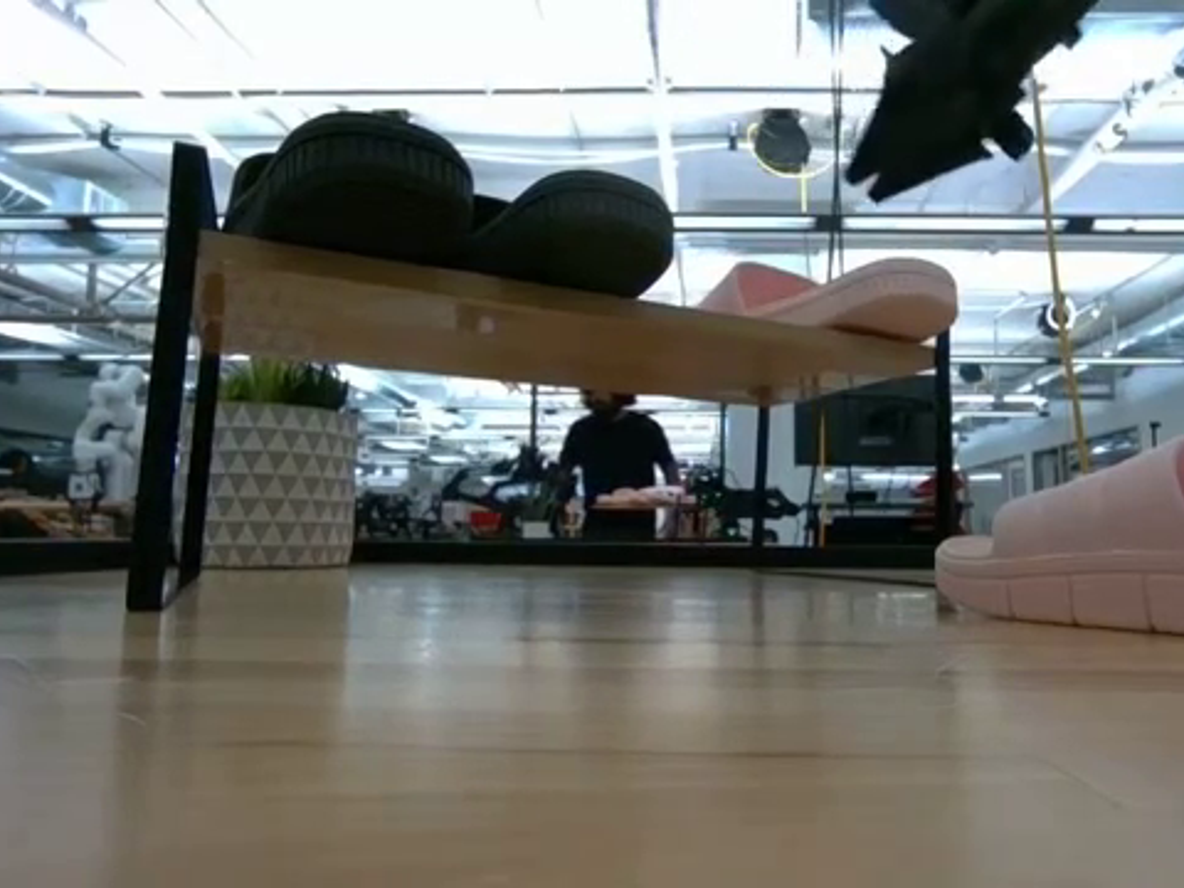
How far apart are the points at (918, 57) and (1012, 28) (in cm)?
5.5
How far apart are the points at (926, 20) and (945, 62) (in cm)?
2.4
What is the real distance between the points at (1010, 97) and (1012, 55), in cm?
2.9
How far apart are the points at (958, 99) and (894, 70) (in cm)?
6.7
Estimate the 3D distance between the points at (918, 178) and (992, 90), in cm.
6.5
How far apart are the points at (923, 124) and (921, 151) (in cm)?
6.1
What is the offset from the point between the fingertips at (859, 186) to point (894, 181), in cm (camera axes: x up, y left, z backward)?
0.5, -2.4, -0.5
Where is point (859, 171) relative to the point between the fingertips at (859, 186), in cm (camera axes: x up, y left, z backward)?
0.1, 0.5, 2.4
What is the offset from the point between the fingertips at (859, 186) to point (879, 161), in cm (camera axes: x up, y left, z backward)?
0.5, -0.5, 3.3
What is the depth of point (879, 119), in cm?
48.3
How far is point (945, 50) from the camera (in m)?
0.408
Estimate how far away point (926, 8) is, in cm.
40.4
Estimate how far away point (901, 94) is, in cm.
47.5
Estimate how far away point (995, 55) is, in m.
0.452
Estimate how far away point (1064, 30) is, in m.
0.455
